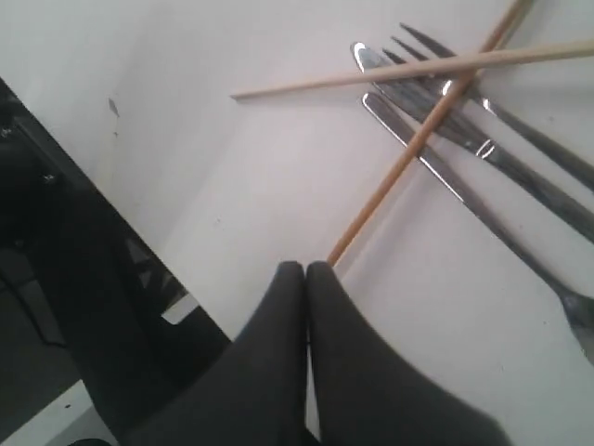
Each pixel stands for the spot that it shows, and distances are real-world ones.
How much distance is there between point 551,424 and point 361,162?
0.185 m

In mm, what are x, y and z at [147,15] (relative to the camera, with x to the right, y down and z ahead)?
(-128, -163, 396)

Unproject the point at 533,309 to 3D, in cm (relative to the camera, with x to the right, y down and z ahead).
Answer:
(13.3, 5.8, 25.9)

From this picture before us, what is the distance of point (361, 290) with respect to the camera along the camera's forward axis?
0.304 meters

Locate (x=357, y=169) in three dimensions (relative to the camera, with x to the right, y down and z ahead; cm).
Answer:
(4.2, -2.4, 30.7)

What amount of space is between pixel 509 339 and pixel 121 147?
1.105ft

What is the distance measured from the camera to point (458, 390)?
0.901ft

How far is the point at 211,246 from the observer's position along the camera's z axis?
14.14 inches

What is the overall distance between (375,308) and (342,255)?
0.040 m

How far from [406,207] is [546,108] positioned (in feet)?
0.312

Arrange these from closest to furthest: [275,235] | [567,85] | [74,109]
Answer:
[567,85] < [275,235] < [74,109]

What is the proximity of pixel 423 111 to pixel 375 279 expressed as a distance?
0.111 meters

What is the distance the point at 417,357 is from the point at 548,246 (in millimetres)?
101

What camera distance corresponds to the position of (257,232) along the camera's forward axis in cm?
34.1

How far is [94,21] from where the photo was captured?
0.426 metres

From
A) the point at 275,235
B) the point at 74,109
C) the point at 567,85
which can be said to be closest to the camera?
the point at 567,85

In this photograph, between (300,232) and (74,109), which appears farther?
(74,109)

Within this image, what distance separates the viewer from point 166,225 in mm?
380

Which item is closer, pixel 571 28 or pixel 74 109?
pixel 571 28

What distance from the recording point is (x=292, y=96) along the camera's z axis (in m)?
0.330

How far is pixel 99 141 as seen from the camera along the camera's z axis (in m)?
0.419

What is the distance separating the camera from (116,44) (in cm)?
41.2

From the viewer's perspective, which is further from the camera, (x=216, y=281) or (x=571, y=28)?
(x=216, y=281)
